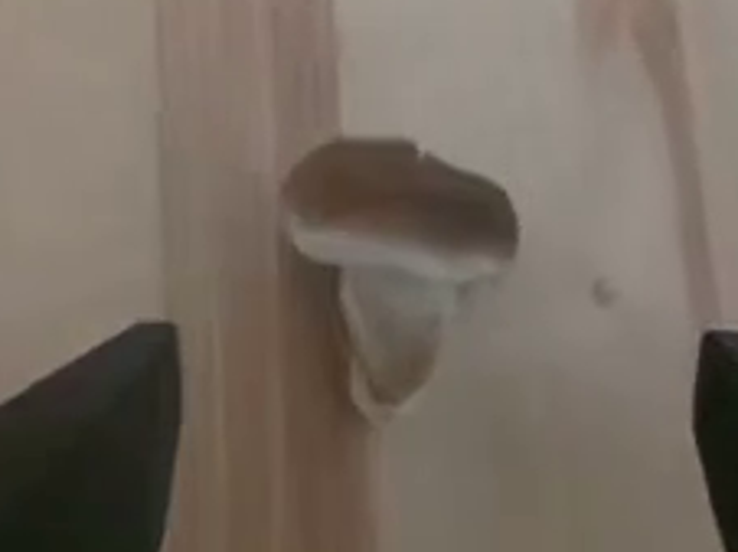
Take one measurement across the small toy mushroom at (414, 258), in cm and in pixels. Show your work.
Actual size ≈ 2.1 cm
Endpoints: (341, 288), (513, 218)
Size in the image = sqrt((513 - 341)^2 + (288 - 218)^2) = 186 px
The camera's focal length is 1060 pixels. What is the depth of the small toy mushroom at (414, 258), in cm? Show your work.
Depth = focal length * actual size / size in the image = 1060 * 2.1 / 186 = 12.0 cm
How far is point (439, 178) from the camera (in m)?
0.123
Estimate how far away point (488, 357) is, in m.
0.136
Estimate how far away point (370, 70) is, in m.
0.142
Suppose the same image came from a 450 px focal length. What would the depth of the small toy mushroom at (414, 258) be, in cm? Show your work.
Depth = focal length * actual size / size in the image = 450 * 2.1 / 186 = 5.1 cm
